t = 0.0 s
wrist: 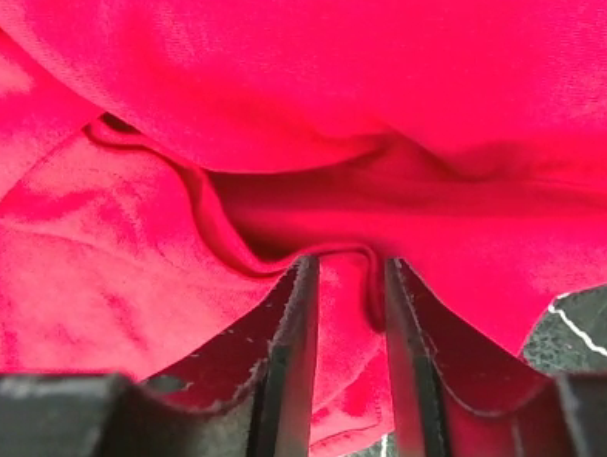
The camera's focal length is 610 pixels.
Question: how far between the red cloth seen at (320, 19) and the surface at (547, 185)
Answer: 8 cm.

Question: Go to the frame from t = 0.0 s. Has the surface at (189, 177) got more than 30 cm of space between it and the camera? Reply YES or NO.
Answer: NO.

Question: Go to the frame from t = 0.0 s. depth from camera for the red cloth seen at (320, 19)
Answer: 14 cm.

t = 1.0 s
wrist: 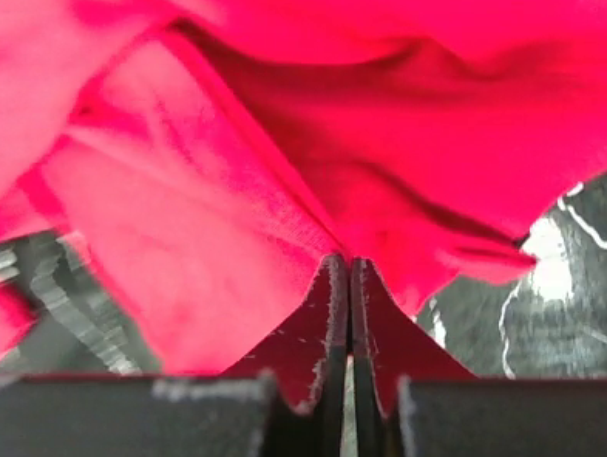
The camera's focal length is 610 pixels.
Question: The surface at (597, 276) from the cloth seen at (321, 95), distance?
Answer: 12 cm.

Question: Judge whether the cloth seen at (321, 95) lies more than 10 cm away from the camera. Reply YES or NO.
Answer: YES.

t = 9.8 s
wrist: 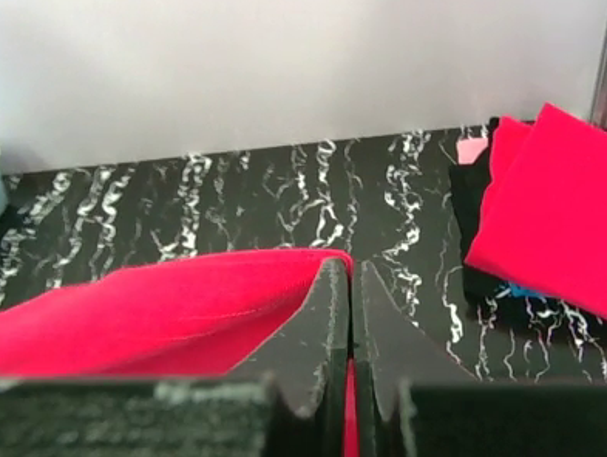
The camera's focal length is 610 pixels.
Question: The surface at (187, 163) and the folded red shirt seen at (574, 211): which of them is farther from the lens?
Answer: The surface at (187, 163).

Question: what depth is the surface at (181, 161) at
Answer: 101 cm.

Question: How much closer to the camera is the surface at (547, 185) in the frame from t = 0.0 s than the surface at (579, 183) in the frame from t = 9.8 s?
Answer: 52 cm.

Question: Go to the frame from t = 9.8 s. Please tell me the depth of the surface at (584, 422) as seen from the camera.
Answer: 3 cm.

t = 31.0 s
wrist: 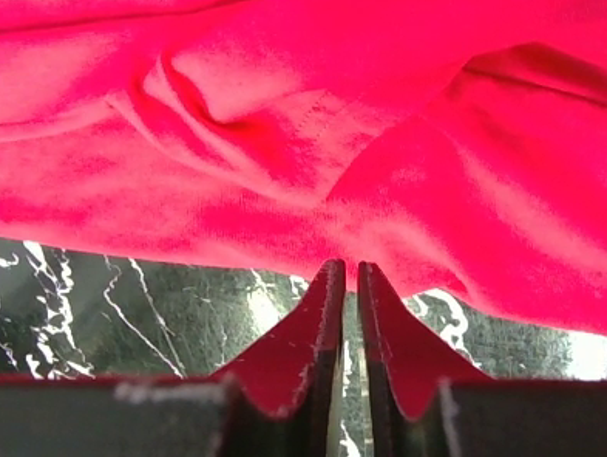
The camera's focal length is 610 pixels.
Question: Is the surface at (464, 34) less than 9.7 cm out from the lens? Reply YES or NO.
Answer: NO.

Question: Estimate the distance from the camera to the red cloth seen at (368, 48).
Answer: 15 cm.

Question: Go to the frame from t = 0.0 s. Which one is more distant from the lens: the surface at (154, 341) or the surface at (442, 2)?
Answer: The surface at (154, 341).

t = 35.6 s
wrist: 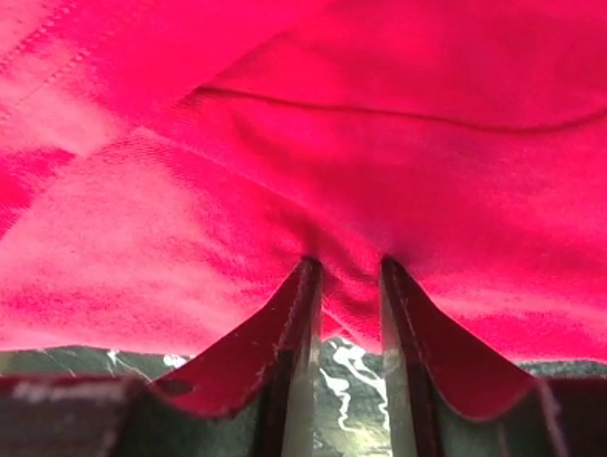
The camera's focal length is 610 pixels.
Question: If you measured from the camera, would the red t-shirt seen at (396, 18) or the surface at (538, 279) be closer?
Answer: The red t-shirt seen at (396, 18).

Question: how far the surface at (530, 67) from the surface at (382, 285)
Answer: 5 cm.

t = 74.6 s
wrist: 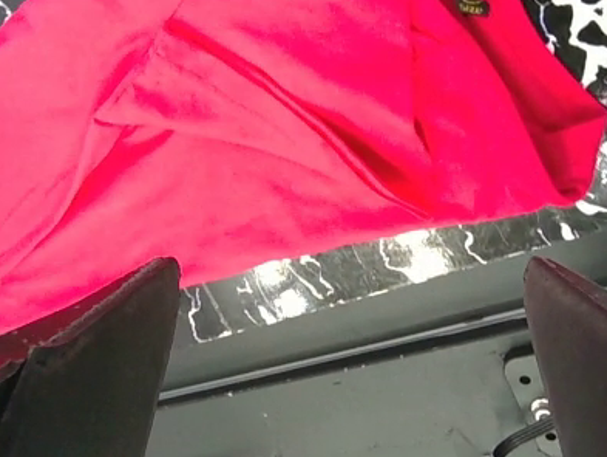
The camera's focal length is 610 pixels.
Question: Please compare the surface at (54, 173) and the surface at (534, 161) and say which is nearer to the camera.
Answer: The surface at (534, 161).

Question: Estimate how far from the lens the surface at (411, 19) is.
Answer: 27 cm.

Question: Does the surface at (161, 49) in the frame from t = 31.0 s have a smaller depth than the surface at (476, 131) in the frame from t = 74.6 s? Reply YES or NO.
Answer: YES.

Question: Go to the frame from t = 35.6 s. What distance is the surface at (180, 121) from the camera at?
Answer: 12 cm.

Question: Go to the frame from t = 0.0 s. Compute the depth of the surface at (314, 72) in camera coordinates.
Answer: 15 cm.

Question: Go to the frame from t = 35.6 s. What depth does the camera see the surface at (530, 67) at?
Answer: 10 cm.

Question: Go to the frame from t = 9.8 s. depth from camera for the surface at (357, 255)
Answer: 82 cm.

